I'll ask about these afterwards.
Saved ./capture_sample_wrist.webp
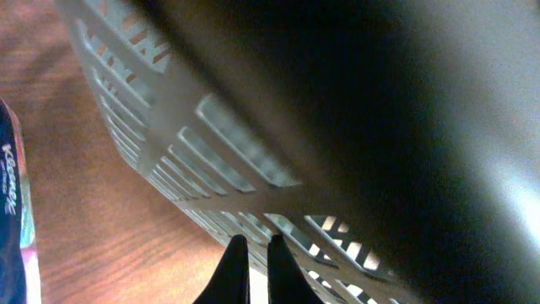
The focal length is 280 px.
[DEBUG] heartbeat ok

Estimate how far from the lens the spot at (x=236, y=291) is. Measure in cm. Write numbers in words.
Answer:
Six centimetres.
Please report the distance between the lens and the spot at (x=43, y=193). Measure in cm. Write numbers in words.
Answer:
Twenty-two centimetres.
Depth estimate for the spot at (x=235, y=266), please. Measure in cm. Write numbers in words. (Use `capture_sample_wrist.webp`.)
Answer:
Seven centimetres.
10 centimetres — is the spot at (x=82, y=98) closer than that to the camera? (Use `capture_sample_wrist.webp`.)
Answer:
No.
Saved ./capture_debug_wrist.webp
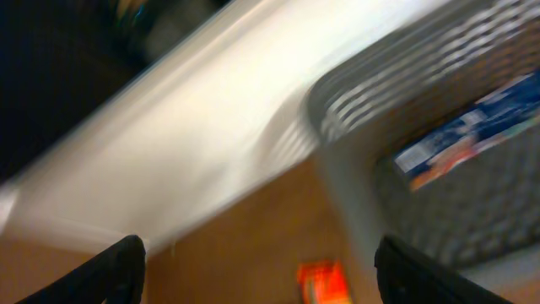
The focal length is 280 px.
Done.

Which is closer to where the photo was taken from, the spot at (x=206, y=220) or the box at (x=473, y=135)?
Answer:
The box at (x=473, y=135).
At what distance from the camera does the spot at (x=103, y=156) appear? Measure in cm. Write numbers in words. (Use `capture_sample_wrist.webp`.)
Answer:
Twenty-five centimetres.
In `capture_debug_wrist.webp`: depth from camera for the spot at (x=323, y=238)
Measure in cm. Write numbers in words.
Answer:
Fifty-eight centimetres.
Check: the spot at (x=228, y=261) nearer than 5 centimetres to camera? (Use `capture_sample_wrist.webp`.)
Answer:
No.
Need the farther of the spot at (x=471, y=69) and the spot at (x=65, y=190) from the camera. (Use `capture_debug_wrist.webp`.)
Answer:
The spot at (x=65, y=190).
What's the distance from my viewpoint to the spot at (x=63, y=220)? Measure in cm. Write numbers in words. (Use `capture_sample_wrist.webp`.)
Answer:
Twenty-two centimetres.
